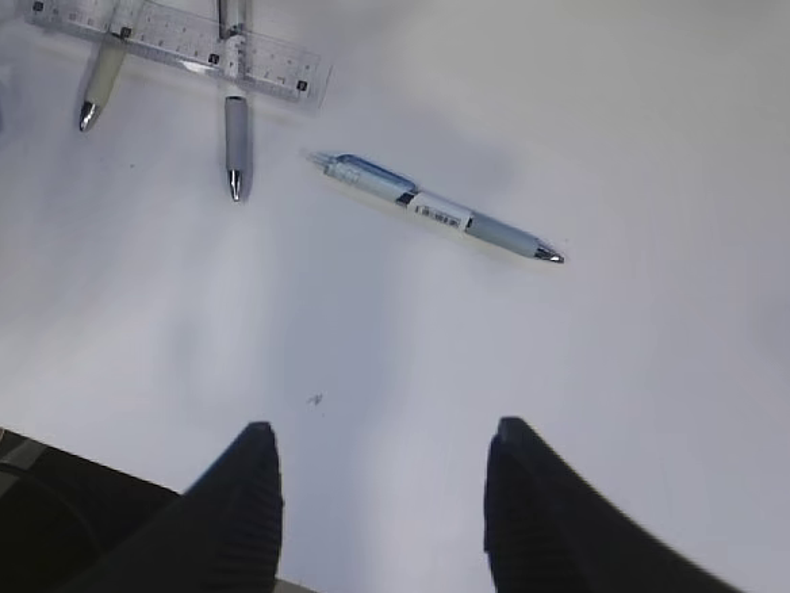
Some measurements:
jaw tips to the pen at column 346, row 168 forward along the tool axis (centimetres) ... 25.6
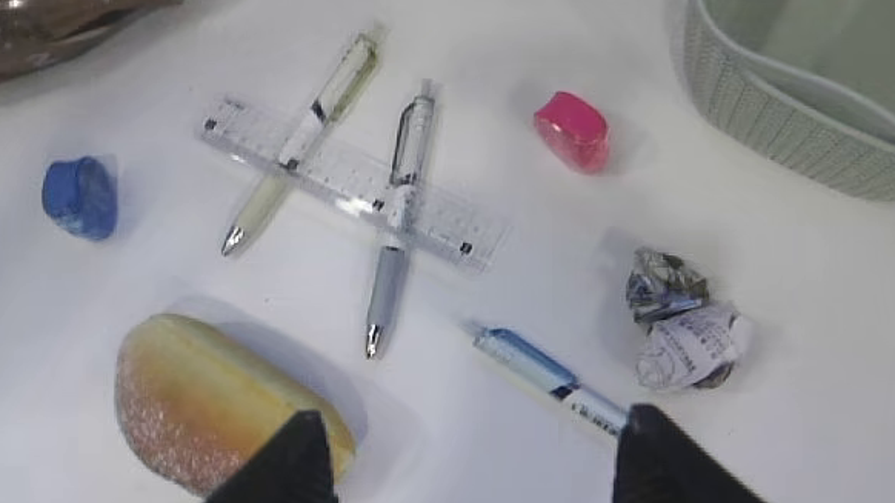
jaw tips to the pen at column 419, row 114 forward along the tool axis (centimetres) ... 28.7
